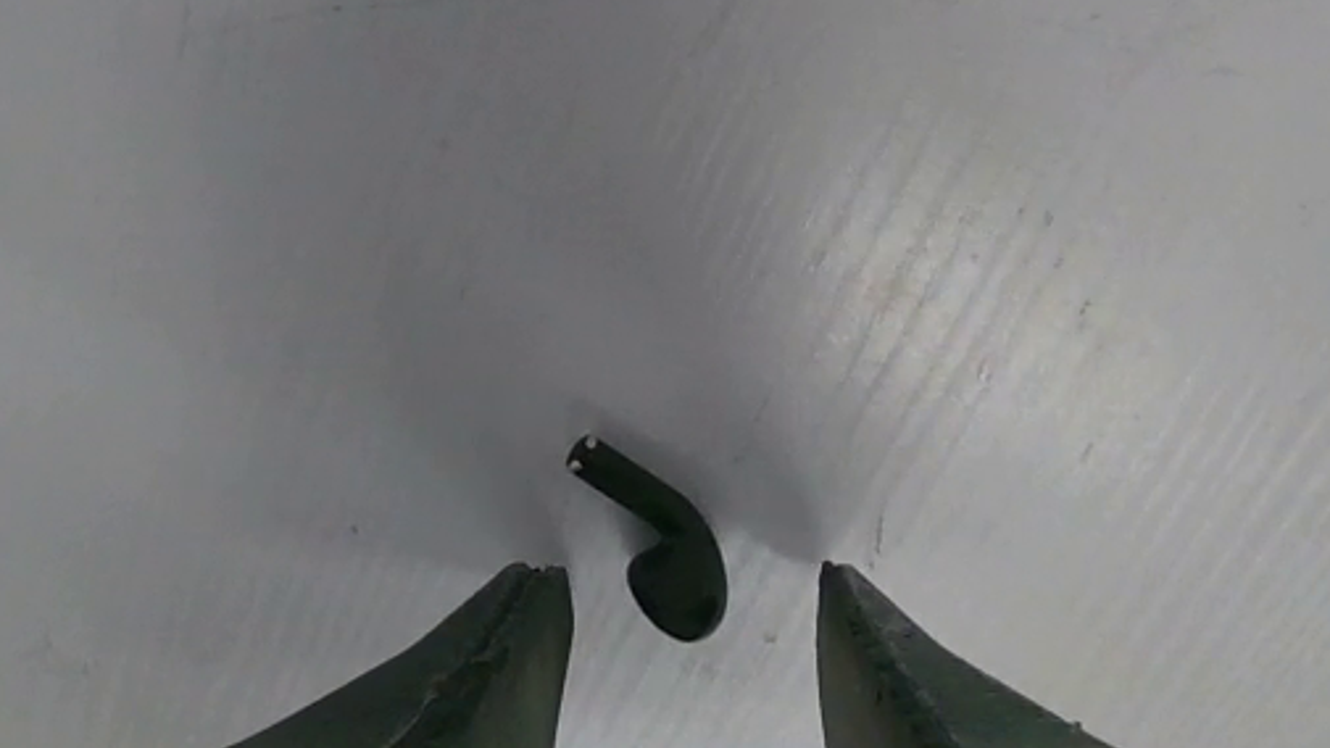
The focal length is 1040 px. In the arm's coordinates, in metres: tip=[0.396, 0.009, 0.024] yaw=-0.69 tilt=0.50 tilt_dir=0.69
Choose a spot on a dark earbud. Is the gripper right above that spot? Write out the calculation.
Dark earbud: at (675, 580)
Going straight down, the gripper lands at: (686, 583)
Error right in the picture ≈ -0.002 m
Error up in the picture ≈ 0.001 m
Picture right, in the arm's axes = (cos(yaw), sin(yaw)) = (cos(-0.69), sin(-0.69)) = (0.771, -0.637)
Picture up, in the arm's axes = (-sin(yaw), cos(yaw)) = (0.637, 0.771)
Move = error right × picture right + error up × picture up = -0.002 × (0.771, -0.637) + 0.001 × (0.637, 0.771) = (-0.001, 0.002) m
Goal = tip + move = (0.396, 0.009) + (-0.001, 0.002) = (0.395, 0.011) m
Length of the move = √((-0.001)² + 0.002²) = 0.002 m
Lined up (within 0.02 m)? 0.002 < 0.02, so yes
